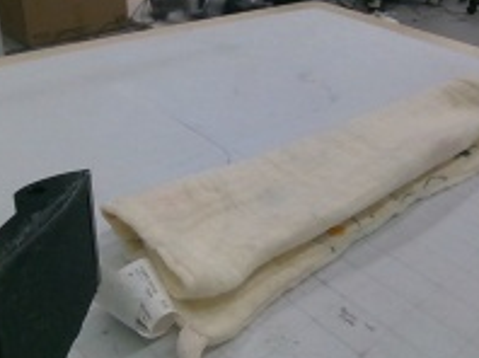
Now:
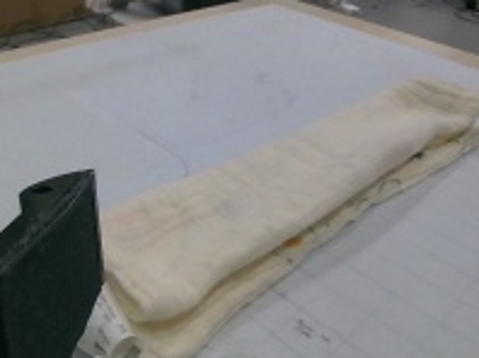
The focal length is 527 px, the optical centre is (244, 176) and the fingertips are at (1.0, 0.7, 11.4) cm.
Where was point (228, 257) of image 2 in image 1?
[271, 241]
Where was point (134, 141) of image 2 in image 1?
[176, 131]
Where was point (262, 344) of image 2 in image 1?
[304, 329]
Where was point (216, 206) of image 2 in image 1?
[259, 193]
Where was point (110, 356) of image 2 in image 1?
[151, 332]
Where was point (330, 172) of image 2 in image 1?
[375, 164]
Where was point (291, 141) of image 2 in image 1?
[335, 134]
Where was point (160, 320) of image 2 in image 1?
[202, 298]
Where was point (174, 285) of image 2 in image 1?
[217, 265]
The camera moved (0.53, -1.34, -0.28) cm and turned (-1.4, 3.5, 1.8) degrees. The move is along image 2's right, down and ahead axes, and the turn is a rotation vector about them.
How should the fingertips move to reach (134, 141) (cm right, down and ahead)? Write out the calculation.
Same point in image 1: (176, 131)
Lens distortion: small
Without the rotation = (176, 131) rotated by (1.4, -3.5, -1.8) degrees = (141, 120)
Parallax in y = 120 - 141 = -21 px
Pixels from centre = 120 - 176 = -56 px
Depth = (focal length * move down - pixels from centre * move ahead) / parallax = (527 * (-1.34) - (-56) * (-0.28)) / (-21) = (-706.18 - 15.68) / (-21) = -721.86 / (-21) = 34.4 cm
Right of the camera = (x - centre x) * depth / focal length = (134 - 244) * 34.4 / 527 = -7.2 cm
Down from the camera = (y - centre y) * depth / focal length = (141 - 176) * 34.4 / 527 = -2.3 cm
Offset = (right, down, depth) - fingertips = (-7.2, -2.3, 34.4) - (1.0, 0.7, 11.4) = (-8.2, -3.0, 23.0) cm
Between the fingers? no
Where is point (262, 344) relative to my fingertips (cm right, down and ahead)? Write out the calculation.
Same point in image 1: (304, 329)
Lens distortion: small
Without the rotation = (304, 329) rotated by (1.4, -3.5, -1.8) degrees = (276, 313)
Parallax in y = 313 - 344 = -31 px
Pixels from centre = 313 - 176 = 137 px
Depth = (focal length * move down - pixels from centre * move ahead) / parallax = (527 * (-1.34) - 137 * (-0.28)) / (-31) = (-706.18 - (-38.36)) / (-31) = -667.82 / (-31) = 21.5 cm
Right of the camera = (x - centre x) * depth / focal length = (262 - 244) * 21.5 / 527 = 0.7 cm
Down from the camera = (y - centre y) * depth / focal length = (344 - 176) * 21.5 / 527 = 6.9 cm
Offset = (right, down, depth) - fingertips = (0.7, 6.9, 21.5) - (1.0, 0.7, 11.4) = (-0.3, 6.2, 10.1) cm
Between the fingers? no
